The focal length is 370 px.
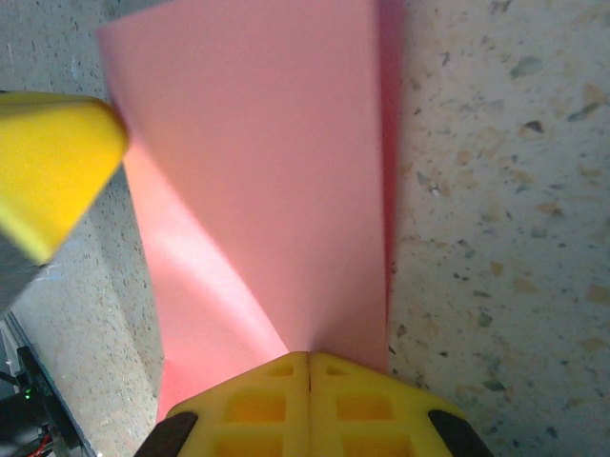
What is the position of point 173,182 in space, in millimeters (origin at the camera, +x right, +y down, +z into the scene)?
(-39, -15, 111)

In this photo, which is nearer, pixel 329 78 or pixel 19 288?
pixel 329 78

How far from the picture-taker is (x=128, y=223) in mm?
160

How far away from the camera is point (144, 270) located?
0.516 feet

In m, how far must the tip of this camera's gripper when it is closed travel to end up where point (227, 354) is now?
0.04

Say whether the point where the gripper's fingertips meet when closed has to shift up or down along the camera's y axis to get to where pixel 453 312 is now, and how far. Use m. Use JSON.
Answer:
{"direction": "up", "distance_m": 0.020}

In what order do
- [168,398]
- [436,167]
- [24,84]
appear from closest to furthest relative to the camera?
[436,167]
[168,398]
[24,84]

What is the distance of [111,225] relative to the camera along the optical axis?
0.571 ft

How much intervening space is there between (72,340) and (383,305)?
0.28m

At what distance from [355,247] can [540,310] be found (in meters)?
0.03

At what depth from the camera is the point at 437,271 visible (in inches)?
2.61

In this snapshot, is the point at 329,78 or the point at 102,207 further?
the point at 102,207

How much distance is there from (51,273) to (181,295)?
8.54 inches

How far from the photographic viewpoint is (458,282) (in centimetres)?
6.4

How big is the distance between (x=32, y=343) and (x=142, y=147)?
434mm

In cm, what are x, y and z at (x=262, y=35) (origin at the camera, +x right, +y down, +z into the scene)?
(-0.9, -4.0, 7.5)

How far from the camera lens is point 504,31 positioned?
0.05 m

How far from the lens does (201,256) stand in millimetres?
112

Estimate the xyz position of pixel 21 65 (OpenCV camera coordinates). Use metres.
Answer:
(-0.178, -0.104, 0.230)

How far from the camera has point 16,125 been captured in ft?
0.27

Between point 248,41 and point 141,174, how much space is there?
0.07 meters

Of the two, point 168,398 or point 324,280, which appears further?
point 168,398

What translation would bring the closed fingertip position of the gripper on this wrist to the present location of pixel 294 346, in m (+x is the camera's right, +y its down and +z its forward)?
(-0.004, -0.006, 0.000)

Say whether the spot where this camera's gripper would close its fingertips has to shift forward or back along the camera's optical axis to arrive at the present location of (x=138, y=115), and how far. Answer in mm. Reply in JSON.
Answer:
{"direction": "forward", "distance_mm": 20}

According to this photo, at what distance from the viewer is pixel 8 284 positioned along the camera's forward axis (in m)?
0.09

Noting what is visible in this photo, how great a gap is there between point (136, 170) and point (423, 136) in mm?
99

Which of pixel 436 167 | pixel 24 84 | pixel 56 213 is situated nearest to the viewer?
pixel 436 167
